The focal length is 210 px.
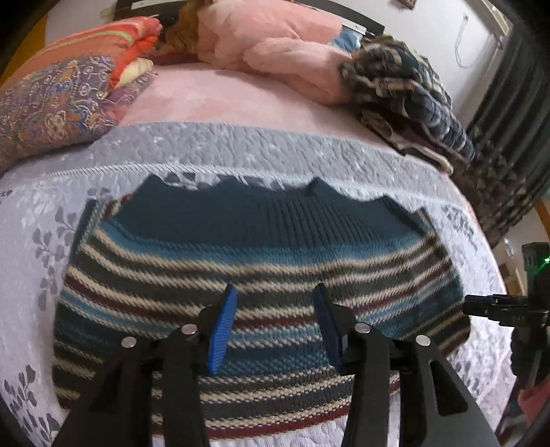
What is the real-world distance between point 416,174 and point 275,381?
569 millimetres

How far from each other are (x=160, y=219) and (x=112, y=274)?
7.6cm

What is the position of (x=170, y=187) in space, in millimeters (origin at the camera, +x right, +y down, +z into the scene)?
(-125, -56, 227)

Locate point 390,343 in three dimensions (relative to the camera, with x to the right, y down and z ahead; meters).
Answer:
(0.047, 0.044, 0.067)

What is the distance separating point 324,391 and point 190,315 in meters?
0.131

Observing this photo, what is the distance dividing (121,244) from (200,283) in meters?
0.092

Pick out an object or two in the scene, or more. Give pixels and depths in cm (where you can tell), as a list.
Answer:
- pink blanket (275, 45)
- patterned pillow (52, 110)
- grey quilted bedspread (241, 151): 33.1 cm
- striped knit sweater (261, 275): 18.9 cm

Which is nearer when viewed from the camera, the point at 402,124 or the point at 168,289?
the point at 168,289

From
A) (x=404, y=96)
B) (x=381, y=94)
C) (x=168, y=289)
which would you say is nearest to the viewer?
(x=168, y=289)

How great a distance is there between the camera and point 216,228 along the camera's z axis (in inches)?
8.16

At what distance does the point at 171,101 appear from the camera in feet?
1.324

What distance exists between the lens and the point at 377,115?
50.9 centimetres

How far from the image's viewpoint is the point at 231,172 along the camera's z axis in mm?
297

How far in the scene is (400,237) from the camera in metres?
0.259

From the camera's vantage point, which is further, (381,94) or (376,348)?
(381,94)

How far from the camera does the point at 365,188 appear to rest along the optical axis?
0.356m

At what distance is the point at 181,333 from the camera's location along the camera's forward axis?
0.234ft

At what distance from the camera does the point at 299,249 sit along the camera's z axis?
213mm
